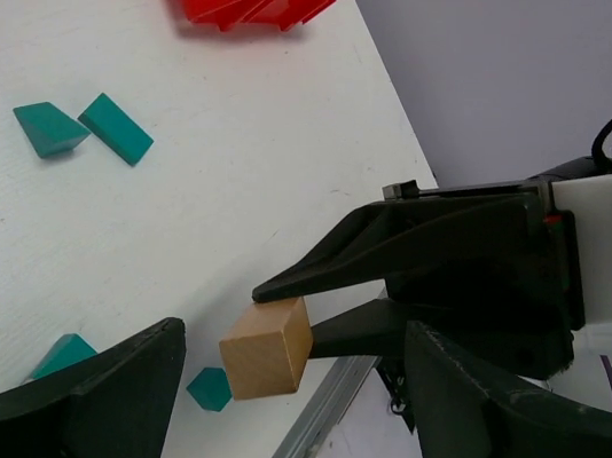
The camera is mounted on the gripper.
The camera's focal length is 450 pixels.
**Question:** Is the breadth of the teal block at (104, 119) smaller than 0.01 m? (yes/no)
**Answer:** No

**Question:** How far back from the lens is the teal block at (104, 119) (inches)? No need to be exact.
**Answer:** The distance from the camera to the teal block at (104, 119) is 13 in.

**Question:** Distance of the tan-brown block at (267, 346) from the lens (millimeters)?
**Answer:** The depth of the tan-brown block at (267, 346) is 159 mm.

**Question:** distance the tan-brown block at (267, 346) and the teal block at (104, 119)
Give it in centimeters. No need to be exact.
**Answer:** In the real scene, the tan-brown block at (267, 346) and the teal block at (104, 119) are separated by 26 cm, point to point.

